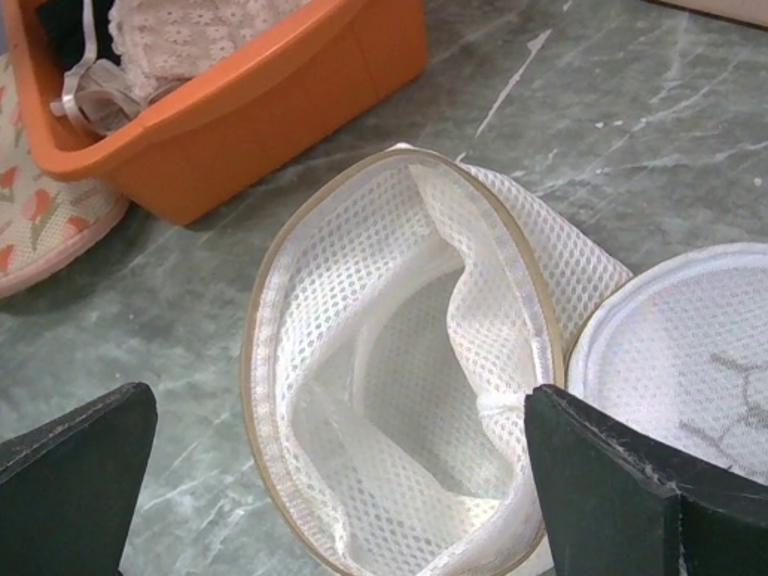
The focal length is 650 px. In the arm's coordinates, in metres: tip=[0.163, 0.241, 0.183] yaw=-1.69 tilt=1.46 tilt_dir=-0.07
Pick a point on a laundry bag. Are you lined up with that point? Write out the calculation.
Laundry bag: at (460, 320)
Spot straight below the gripper: (500, 558)
Offset right in the picture ≈ 0.004 m
Offset up in the picture ≈ 0.090 m
Picture right, in the arm's axes = (cos(yaw), sin(yaw)) = (cos(-1.69), sin(-1.69)) = (-0.119, -0.993)
Picture up, in the arm's axes = (-sin(yaw), cos(yaw)) = (0.993, -0.119)
Move = offset right × picture right + offset up × picture up = 0.004 × (-0.119, -0.993) + 0.090 × (0.993, -0.119) = (0.089, -0.015) m
Target = tip + move = (0.163, 0.241) + (0.089, -0.015) = (0.252, 0.226) m
Distance to move = √(0.089² + (-0.015)²) = 0.090 m
Lined up (within 0.02 m)? 0.090 ≥ 0.02, so no
